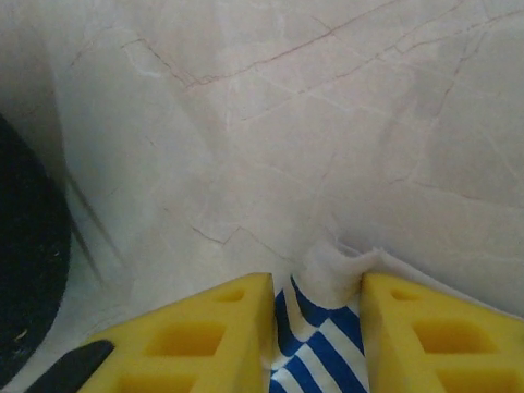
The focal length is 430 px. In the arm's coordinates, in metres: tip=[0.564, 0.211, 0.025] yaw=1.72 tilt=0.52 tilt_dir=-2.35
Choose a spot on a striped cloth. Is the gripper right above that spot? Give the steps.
Striped cloth: pixel (319, 360)
Spot straight below the gripper: (318, 294)
Offset right in the image ~ 0.000 m
Offset up in the image ~ -0.016 m
Image right, in the arm's axes = (cos(yaw), sin(yaw)) = (cos(1.72), sin(1.72)) = (-0.149, 0.989)
Image up, in the arm's axes = (-sin(yaw), cos(yaw)) = (-0.989, -0.149)
Move = offset right * image right + offset up * image up = 0.000 * (-0.149, 0.989) + (-0.016) * (-0.989, -0.149) = (0.016, 0.002) m
New position = tip + move = (0.564, 0.211) + (0.016, 0.002) = (0.580, 0.213) m
Length of the move = sqrt(0.016**2 + 0.002**2) = 0.016 m
Lined up (within 0.02 m)? 0.016 < 0.02, so yes
